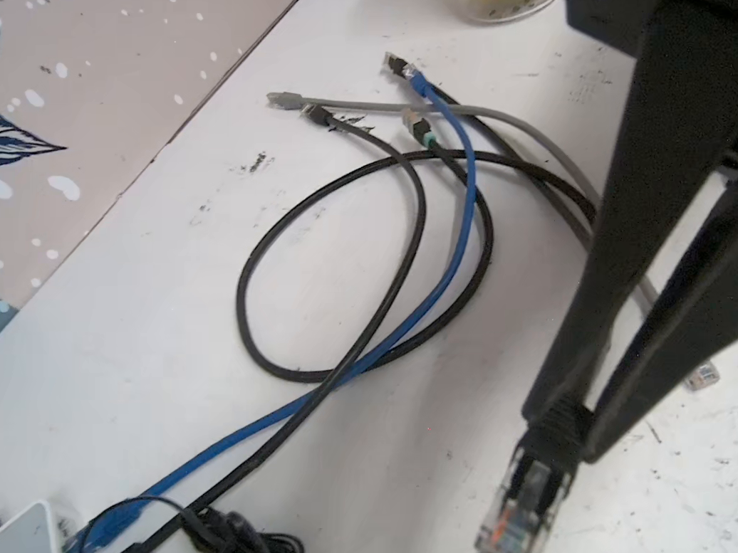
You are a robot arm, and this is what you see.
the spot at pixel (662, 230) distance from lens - 79 millimetres
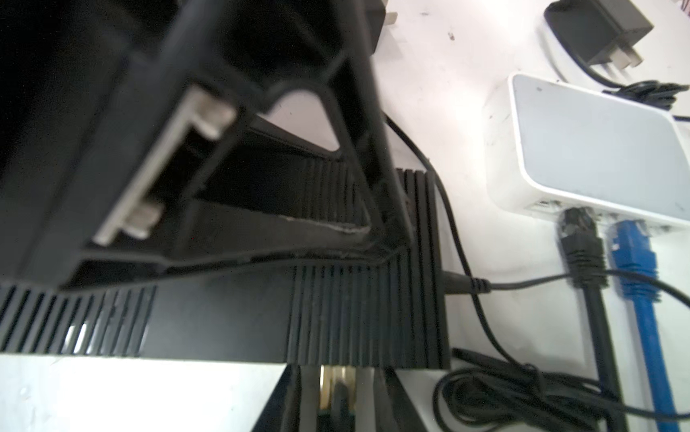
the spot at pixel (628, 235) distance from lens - 133 millimetres
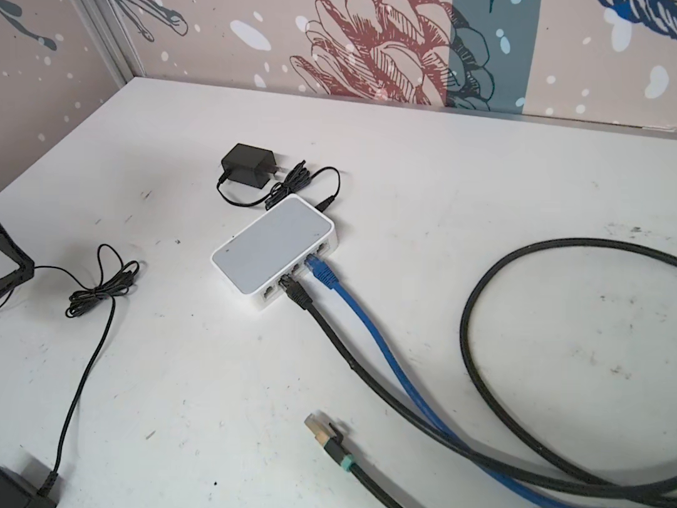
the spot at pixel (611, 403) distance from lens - 271 millimetres
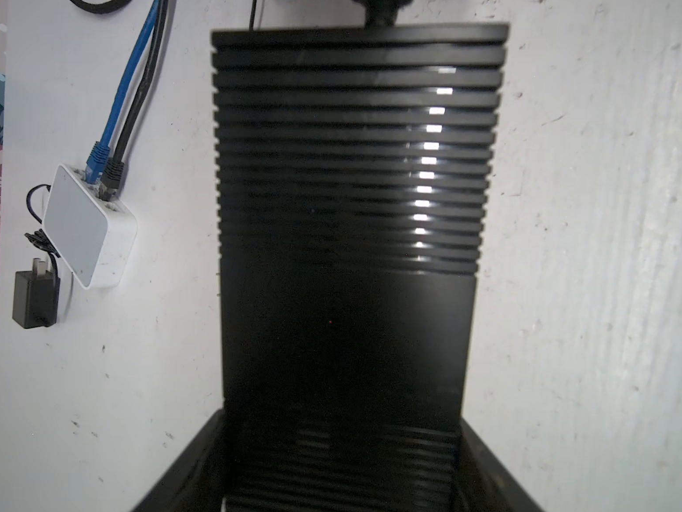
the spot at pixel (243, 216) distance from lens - 72 millimetres
